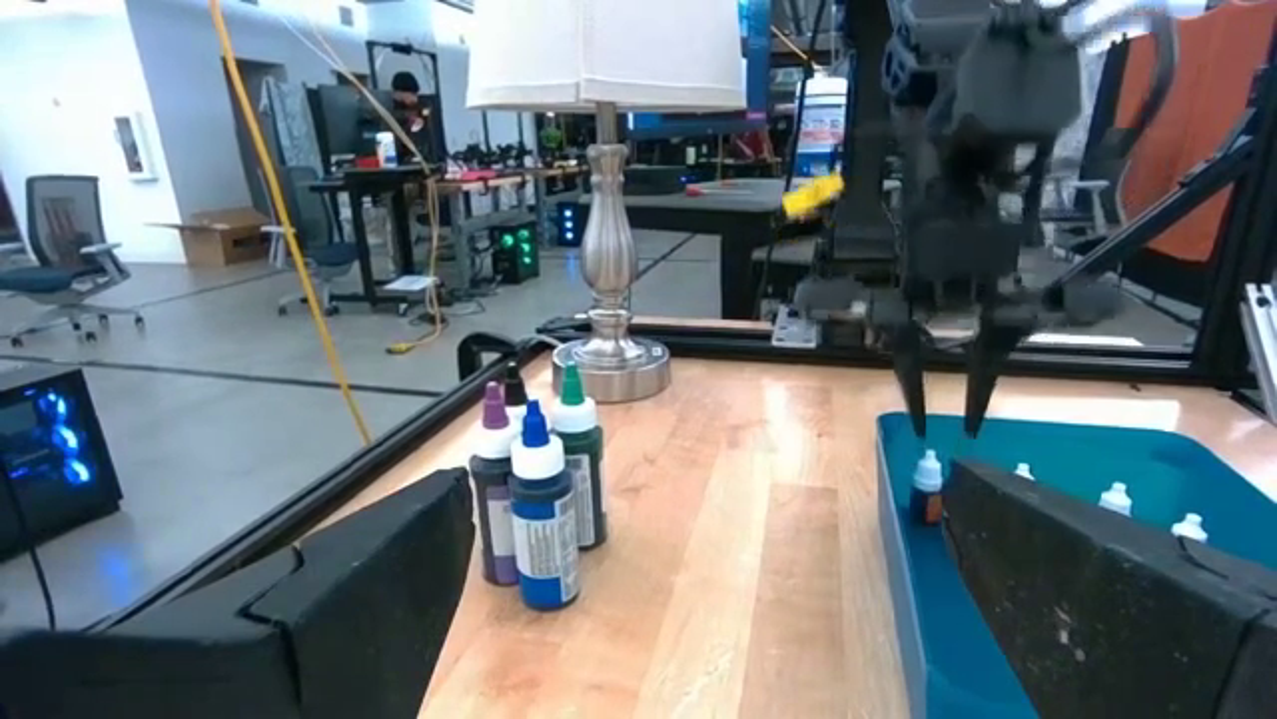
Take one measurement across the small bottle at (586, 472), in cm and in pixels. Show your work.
Actual size ≈ 11.4 cm
Edge pixels: (566, 369), (601, 543)
Size in pixels = √((601 − 566)² + (543 − 369)²) = 177 px
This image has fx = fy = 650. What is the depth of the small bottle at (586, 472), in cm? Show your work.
Distance from the camera = focal length × actual size / size in pixels = 650 × 11.4 / 177 = 41.9 cm
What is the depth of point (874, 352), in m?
0.708
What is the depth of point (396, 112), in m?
3.686
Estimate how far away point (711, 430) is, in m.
0.568
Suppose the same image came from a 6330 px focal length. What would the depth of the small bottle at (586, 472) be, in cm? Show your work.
Distance from the camera = focal length × actual size / size in pixels = 6330 × 11.4 / 177 = 407.7 cm
